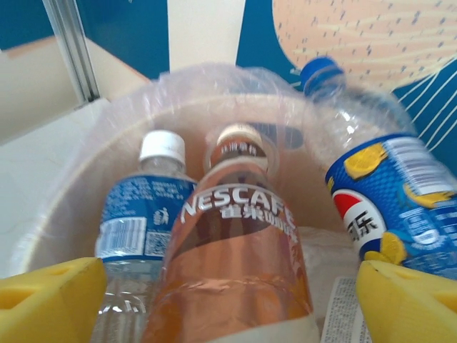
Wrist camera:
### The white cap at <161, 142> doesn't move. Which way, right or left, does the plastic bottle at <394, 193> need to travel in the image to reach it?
left

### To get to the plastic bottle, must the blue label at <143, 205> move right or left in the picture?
right

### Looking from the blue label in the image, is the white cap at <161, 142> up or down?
up

